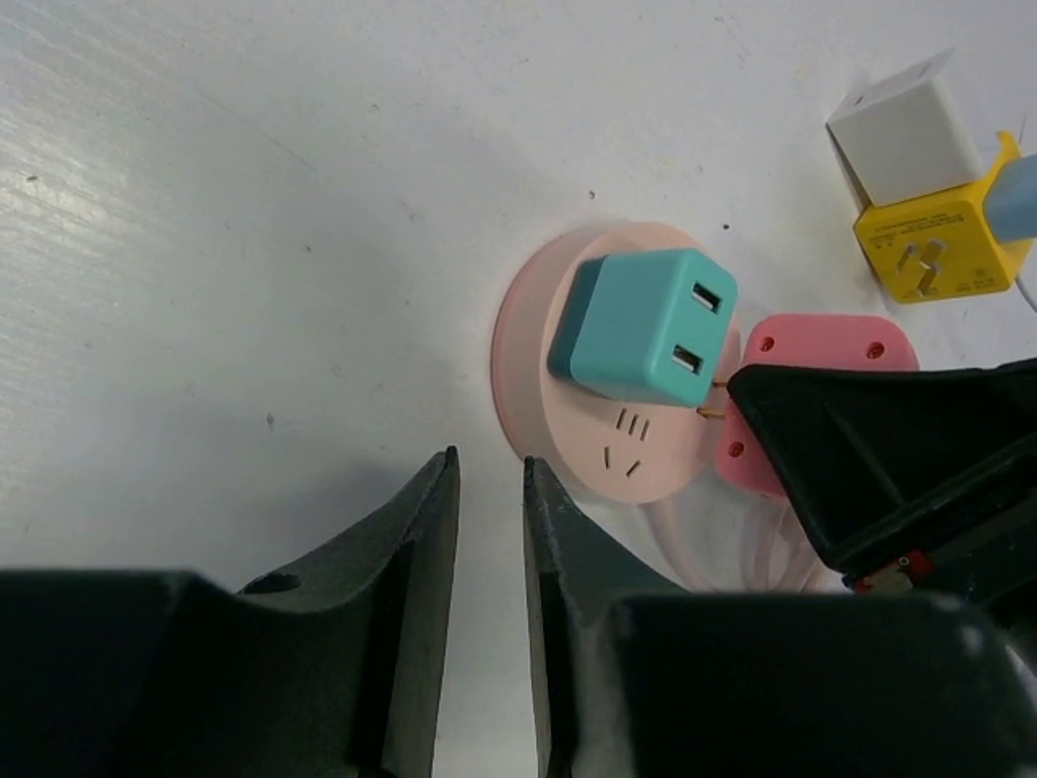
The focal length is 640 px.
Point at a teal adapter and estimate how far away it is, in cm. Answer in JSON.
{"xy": [645, 324], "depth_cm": 17.0}
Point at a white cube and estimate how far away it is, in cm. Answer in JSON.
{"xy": [903, 136], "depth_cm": 30.3}
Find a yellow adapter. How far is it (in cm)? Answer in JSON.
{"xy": [932, 252], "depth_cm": 32.4}
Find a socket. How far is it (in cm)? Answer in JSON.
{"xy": [632, 461], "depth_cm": 22.3}
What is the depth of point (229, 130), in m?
0.169
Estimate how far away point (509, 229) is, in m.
0.221
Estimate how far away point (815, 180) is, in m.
0.322
